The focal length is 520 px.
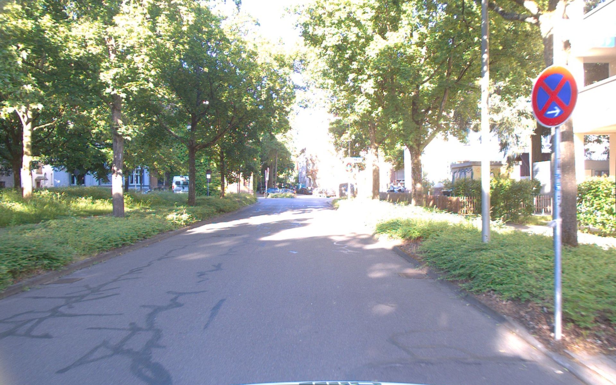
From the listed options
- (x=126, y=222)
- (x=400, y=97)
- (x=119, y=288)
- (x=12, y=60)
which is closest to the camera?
(x=119, y=288)

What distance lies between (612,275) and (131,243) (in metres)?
11.5

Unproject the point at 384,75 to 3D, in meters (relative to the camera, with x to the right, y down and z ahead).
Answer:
(2.52, -3.81, 18.18)

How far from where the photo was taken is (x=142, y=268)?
34.7ft

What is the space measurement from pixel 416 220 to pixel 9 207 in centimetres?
1549

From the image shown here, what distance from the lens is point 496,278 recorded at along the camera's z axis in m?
7.34

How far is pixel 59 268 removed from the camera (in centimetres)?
1005

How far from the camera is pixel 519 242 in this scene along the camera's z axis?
8815 mm

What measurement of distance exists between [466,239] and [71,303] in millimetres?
6956

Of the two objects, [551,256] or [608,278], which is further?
[551,256]

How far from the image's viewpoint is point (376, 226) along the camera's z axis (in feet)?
61.5

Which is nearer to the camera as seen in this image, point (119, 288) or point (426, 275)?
point (119, 288)

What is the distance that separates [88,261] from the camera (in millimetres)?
11187

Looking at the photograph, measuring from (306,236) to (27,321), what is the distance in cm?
1106

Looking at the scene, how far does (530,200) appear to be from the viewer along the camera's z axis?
86.0 ft

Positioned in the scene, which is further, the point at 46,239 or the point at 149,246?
the point at 149,246

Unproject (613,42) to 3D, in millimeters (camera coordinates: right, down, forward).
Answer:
(3070, -1436, 5299)

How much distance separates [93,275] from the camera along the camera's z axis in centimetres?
1010

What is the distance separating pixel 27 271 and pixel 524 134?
26.8 meters

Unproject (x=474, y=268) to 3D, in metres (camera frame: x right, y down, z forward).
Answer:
(2.51, 1.16, 8.02)

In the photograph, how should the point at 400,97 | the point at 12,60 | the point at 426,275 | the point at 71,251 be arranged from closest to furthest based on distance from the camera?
1. the point at 426,275
2. the point at 71,251
3. the point at 12,60
4. the point at 400,97

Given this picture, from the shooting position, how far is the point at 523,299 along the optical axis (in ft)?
21.5

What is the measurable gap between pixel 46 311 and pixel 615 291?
6.96 metres
